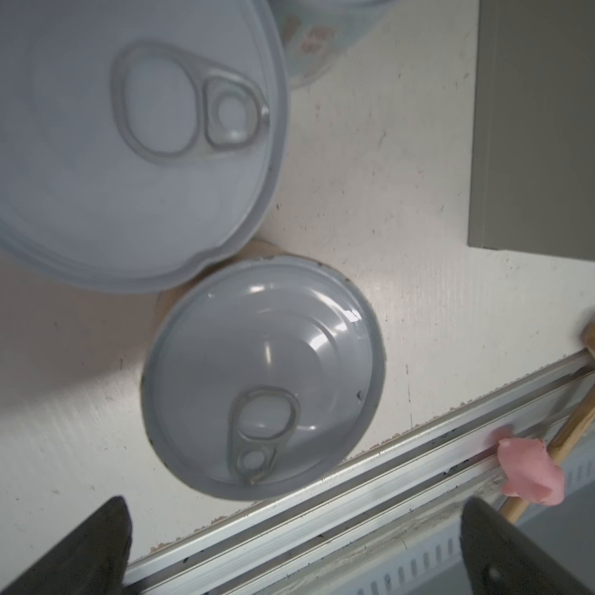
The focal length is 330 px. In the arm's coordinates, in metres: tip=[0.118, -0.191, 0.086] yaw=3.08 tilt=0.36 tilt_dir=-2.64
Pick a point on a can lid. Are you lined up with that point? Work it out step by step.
Can lid: at (90, 125)
Where the gripper would land: (277, 497)
Offset right in the image ≈ -0.038 m
Offset up in the image ≈ 0.094 m
Image right, in the arm's axes = (cos(yaw), sin(yaw)) = (cos(3.08), sin(3.08)) = (-0.998, 0.062)
Image up, in the arm's axes = (-sin(yaw), cos(yaw)) = (-0.062, -0.998)
Move = offset right × image right + offset up × image up = -0.038 × (-0.998, 0.062) + 0.094 × (-0.062, -0.998) = (0.032, -0.096) m
New position = tip + move = (0.118, -0.191) + (0.032, -0.096) = (0.150, -0.287) m
Distance to move = √(0.032² + (-0.096)²) = 0.101 m
Lined up (within 0.02 m)? 0.101 ≥ 0.02, so no
